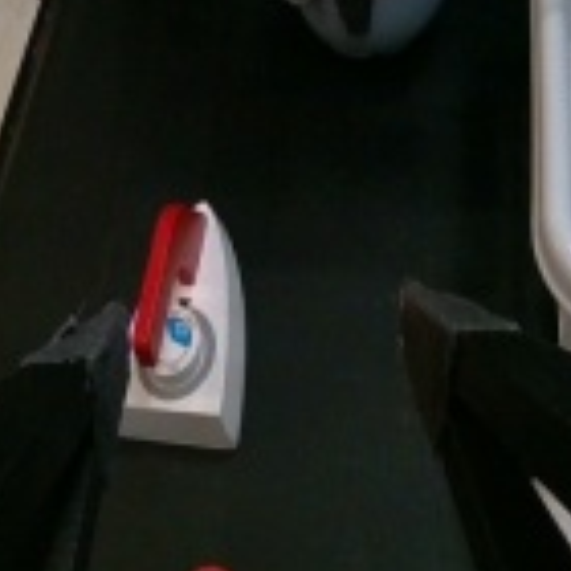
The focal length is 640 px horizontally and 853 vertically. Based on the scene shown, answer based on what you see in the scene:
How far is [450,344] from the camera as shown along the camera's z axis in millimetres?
122

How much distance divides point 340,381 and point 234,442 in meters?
0.065

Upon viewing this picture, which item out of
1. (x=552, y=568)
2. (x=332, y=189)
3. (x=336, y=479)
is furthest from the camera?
(x=332, y=189)

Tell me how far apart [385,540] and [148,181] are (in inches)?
9.85

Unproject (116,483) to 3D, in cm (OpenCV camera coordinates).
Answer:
(-9.4, 8.2, 35.1)

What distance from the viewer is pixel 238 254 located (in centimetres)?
41.8

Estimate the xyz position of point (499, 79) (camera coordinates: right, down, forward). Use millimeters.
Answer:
(153, -111, 468)

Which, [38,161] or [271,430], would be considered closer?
[271,430]

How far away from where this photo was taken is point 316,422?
1.175 feet

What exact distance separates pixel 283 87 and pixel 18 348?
24.0 cm

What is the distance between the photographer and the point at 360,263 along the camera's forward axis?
1.330 ft

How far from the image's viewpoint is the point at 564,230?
0.276 metres

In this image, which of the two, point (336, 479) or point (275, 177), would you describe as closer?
point (336, 479)

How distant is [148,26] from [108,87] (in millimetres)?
64

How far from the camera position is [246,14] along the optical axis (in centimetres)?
54.0

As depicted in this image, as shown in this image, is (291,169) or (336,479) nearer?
(336,479)

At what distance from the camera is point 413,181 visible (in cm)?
43.2

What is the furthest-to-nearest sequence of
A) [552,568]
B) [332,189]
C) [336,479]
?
[332,189] → [336,479] → [552,568]

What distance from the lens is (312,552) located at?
325mm

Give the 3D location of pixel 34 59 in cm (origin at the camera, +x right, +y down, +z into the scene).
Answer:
(-22.2, -15.0, 54.4)

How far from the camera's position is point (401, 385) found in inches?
14.31

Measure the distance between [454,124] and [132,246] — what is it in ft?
0.761

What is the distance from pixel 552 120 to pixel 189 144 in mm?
259
